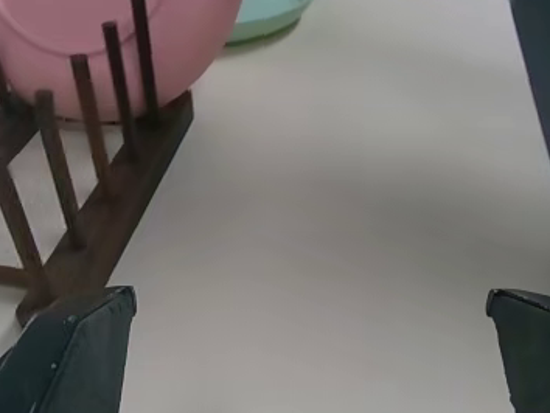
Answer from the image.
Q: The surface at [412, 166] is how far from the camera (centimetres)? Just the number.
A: 35.2
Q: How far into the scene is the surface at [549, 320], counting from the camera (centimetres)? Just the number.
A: 8.6
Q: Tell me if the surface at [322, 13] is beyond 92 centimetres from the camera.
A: No
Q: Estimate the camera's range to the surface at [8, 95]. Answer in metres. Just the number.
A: 0.352
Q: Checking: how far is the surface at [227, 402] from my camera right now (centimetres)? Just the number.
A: 22.9
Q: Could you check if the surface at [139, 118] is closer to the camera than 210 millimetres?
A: No
